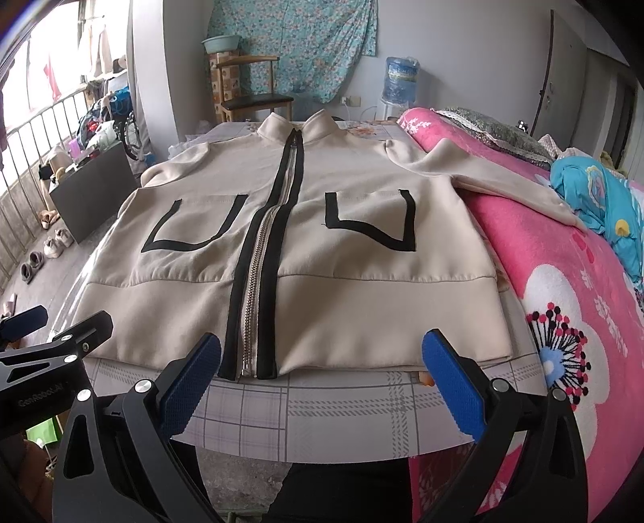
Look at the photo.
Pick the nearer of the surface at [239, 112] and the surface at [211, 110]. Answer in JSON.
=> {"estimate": "surface at [239, 112]"}
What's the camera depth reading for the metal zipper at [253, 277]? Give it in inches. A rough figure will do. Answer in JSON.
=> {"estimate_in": 8}
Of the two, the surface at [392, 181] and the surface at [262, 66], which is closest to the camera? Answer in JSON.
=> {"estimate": "surface at [392, 181]"}
